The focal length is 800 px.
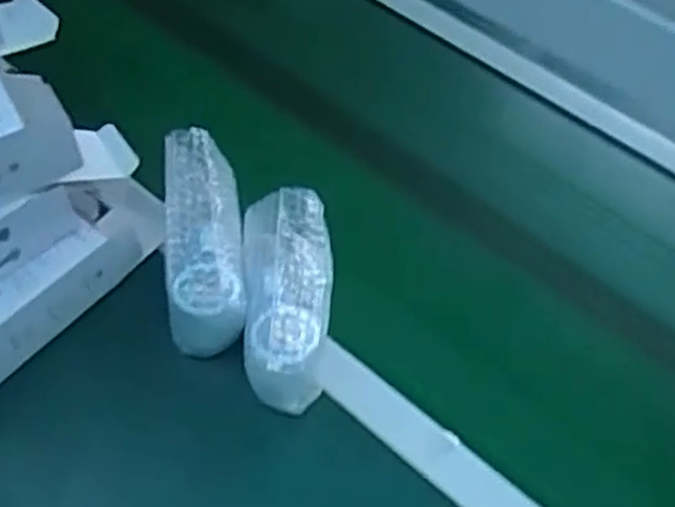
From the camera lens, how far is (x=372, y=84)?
3.025ft

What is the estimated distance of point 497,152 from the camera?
836 mm

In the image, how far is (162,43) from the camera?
3.115 ft

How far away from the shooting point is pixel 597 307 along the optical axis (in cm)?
76.3

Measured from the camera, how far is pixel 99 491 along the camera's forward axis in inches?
32.05

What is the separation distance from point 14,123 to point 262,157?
35.4cm

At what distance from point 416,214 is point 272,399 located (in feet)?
0.893

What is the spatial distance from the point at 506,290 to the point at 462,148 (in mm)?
163

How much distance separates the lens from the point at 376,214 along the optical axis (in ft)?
2.784

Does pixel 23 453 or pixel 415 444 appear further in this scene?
pixel 23 453

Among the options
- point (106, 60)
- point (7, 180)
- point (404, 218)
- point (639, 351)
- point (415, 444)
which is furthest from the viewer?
point (106, 60)

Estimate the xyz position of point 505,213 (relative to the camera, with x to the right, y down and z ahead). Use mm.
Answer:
(169, -40, 806)

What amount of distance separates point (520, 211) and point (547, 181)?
0.044 meters

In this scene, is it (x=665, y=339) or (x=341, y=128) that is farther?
(x=341, y=128)

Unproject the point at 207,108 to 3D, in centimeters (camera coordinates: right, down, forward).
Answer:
(-15.0, -16.7, 92.2)

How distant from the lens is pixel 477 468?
26.87 inches

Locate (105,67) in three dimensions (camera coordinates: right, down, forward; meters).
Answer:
(-0.270, -0.217, 0.932)

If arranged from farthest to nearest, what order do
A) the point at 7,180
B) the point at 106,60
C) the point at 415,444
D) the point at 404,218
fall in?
1. the point at 106,60
2. the point at 404,218
3. the point at 415,444
4. the point at 7,180

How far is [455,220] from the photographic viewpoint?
32.33 inches

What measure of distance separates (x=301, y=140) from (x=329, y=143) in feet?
0.104

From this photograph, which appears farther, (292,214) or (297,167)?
(297,167)

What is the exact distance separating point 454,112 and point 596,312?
0.874ft

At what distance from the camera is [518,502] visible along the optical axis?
660 mm
